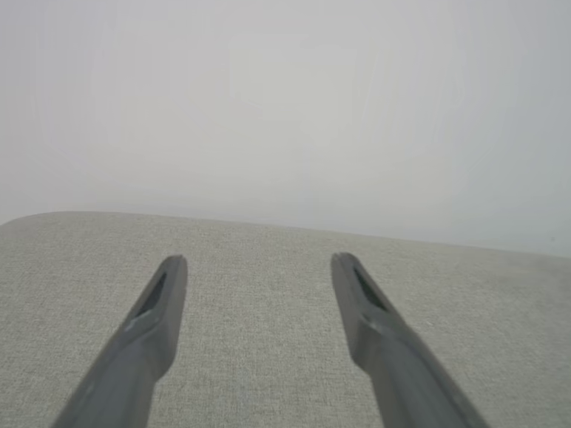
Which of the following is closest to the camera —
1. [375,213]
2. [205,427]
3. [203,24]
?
[205,427]

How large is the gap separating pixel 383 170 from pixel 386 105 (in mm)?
104

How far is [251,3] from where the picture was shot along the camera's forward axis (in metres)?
0.447

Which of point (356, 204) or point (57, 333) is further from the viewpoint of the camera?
point (356, 204)

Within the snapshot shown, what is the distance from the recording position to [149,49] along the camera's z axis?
0.458m

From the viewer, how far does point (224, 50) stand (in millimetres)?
472

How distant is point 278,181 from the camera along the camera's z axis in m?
0.577

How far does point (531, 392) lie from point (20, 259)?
0.446m

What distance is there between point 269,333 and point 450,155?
1.486ft

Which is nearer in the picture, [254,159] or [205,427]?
[205,427]

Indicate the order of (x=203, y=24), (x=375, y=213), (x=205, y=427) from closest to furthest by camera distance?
1. (x=205, y=427)
2. (x=203, y=24)
3. (x=375, y=213)

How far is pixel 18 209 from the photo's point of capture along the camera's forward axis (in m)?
0.533

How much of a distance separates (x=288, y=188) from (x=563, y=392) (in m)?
0.406

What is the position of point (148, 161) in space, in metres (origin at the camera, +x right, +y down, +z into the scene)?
(-0.208, -0.080, 0.534)

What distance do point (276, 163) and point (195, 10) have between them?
23.5 cm

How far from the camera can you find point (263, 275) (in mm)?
352

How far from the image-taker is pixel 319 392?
25.4 cm

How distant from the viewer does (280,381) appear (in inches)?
10.13

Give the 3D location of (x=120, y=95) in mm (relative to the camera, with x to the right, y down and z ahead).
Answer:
(-228, -164, 482)

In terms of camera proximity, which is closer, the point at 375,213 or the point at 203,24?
the point at 203,24

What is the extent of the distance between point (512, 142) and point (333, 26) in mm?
352

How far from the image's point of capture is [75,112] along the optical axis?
0.483m

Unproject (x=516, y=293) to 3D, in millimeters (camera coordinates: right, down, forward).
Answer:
(236, 81, 388)
